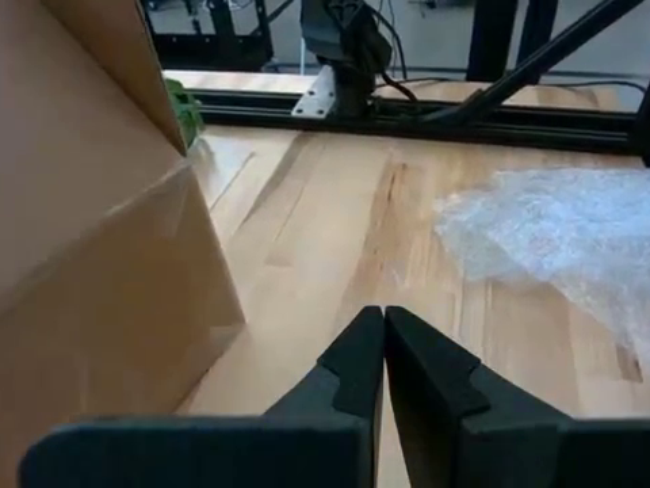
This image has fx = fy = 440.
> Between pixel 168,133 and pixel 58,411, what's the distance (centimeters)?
Roughly 17.5 centimeters.
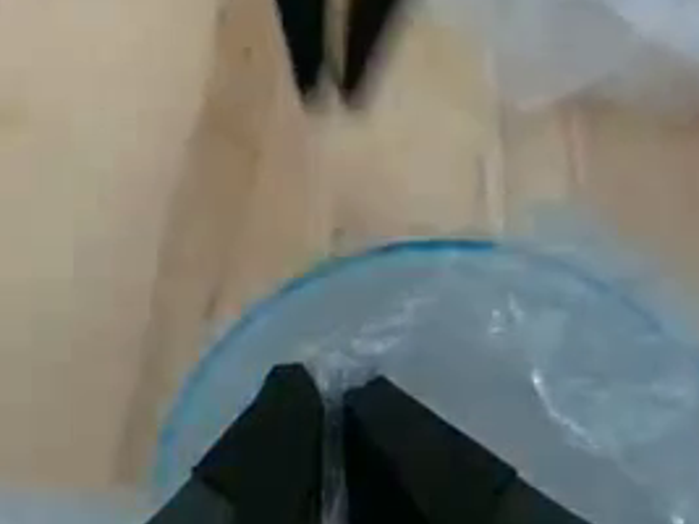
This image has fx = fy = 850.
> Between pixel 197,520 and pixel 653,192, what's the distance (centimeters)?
Roughly 25.2 centimeters.
